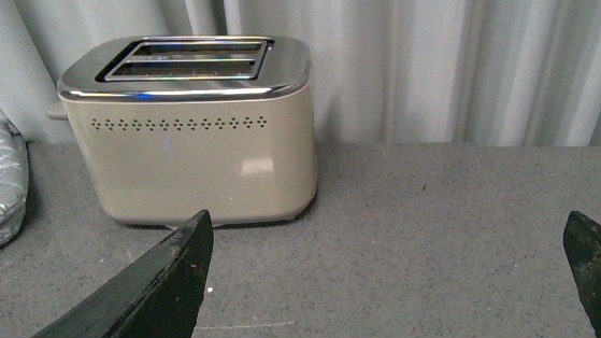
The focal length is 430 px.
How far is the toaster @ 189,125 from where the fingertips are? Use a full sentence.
The toaster @ 189,125 is located 13.8 inches from the end effector's fingertips.
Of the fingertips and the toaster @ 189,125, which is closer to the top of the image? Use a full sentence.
The toaster @ 189,125 is closer to the top edge than the fingertips.
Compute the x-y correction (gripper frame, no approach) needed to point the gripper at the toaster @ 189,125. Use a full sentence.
In the end effector's frame, pointing the fingers straight at the toaster @ 189,125 calls for a shift of 6.3 inches to the left and 5.4 inches down.
